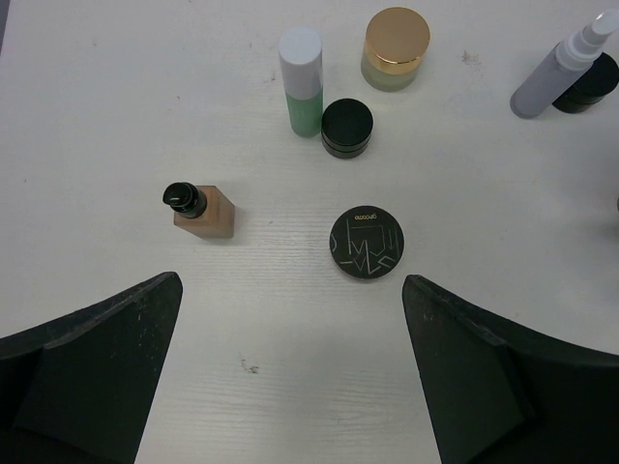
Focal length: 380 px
Input: Along the horizontal axis of the image, is the dark cap @ (182, 197) left or right of the gold-lidded jar @ (396, 49)?
Output: left
Input: From the camera's view, to reach the patterned round black compact @ (367, 243), which way must the dark cap @ (182, 197) travel horizontally?
Output: right
Input: Moving the dark cap @ (182, 197) horizontally to reach the small black jar @ (347, 129): right or left?
Output: right
Input: I need the green bottle @ (302, 92) at the grey spray bottle @ (560, 72). Do I move it left or right in the picture?
Output: right
Input: Hey, in this wrist-cam shot, is the dark cap @ (182, 197) down or up from the gold-lidded jar @ (396, 49)?
Output: down
